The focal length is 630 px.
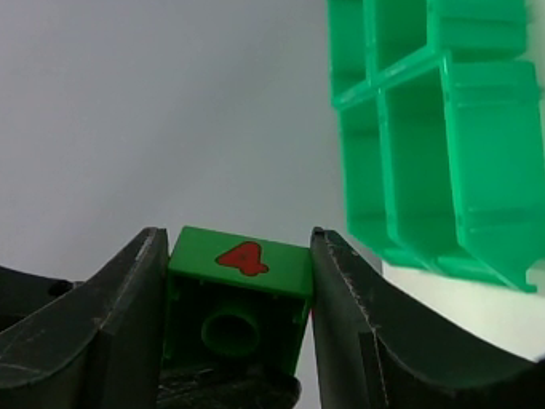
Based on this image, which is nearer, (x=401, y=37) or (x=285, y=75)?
(x=401, y=37)

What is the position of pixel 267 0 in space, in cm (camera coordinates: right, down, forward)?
(-0.6, -26.6, 80.6)

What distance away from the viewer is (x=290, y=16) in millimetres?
812

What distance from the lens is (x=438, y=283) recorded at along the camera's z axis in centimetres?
65.2

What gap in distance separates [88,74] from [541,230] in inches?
21.23

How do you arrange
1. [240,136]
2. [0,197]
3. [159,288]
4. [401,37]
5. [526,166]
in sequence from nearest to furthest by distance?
[159,288] → [526,166] → [401,37] → [0,197] → [240,136]

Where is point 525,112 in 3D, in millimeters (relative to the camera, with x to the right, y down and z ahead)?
(186, -68, 468)

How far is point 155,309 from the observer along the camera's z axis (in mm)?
123

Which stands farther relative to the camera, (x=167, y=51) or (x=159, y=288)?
(x=167, y=51)

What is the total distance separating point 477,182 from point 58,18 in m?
0.55

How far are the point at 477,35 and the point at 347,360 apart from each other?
418 millimetres

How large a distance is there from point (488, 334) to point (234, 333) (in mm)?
483

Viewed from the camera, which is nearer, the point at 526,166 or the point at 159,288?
the point at 159,288

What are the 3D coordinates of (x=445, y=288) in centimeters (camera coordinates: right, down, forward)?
(17.0, 8.2, 64.2)

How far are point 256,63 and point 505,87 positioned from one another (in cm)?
40.2

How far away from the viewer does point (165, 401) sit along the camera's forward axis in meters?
0.14

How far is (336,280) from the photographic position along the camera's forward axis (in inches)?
4.37

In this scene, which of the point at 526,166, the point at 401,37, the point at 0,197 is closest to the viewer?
the point at 526,166

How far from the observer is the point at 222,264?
132 millimetres

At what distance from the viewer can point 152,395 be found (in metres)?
0.12

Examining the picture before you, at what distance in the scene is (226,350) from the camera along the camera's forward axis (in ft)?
0.45

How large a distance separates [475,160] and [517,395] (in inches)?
16.96

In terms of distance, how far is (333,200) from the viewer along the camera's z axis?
0.82 m
